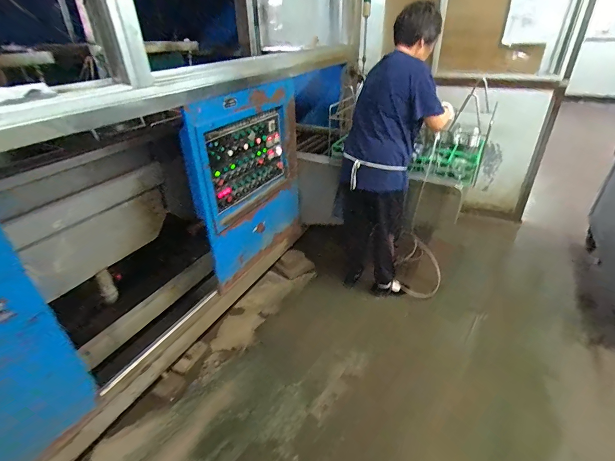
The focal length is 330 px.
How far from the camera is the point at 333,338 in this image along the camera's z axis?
5.885ft

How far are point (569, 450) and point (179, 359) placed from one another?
1.676 m

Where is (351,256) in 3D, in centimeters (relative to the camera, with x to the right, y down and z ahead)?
(26.8, 16.1, 204.0)

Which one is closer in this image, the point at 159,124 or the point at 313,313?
the point at 159,124

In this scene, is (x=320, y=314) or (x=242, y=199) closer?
(x=242, y=199)

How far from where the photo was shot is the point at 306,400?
148.2 cm

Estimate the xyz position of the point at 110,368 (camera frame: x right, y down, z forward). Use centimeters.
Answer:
(-89.3, 63.0, 151.9)

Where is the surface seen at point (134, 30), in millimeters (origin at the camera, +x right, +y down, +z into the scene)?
(-504, -582, 973)

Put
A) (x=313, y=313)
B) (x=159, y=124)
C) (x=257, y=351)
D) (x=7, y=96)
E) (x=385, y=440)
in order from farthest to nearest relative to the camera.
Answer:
(x=313, y=313)
(x=257, y=351)
(x=159, y=124)
(x=385, y=440)
(x=7, y=96)

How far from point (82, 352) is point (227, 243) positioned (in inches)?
29.65

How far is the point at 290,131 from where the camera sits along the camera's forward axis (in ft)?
5.840

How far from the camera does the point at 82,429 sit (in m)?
1.141

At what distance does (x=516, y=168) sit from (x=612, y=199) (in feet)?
1.890

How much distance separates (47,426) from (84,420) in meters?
0.103

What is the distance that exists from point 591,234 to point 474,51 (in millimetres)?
1450

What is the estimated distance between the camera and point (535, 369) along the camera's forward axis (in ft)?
4.940

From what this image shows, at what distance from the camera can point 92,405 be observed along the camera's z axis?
1178mm

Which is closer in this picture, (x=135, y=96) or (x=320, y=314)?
(x=135, y=96)

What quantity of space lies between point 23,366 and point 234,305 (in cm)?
102.1

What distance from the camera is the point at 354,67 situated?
2.312 metres

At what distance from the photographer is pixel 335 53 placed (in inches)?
79.91

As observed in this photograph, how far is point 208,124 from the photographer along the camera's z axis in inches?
51.40

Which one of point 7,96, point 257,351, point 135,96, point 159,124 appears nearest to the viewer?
point 7,96
